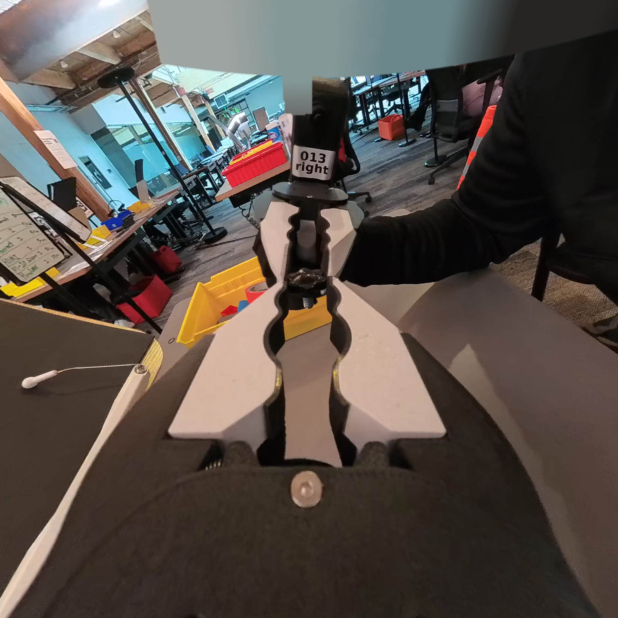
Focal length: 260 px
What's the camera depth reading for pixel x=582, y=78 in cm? 21.7 cm
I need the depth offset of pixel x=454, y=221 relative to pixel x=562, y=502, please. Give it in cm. 14.7 cm
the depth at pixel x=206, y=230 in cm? 423.1 cm
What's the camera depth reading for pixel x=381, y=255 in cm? 35.2 cm
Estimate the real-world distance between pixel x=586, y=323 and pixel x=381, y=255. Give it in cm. 124.3 cm
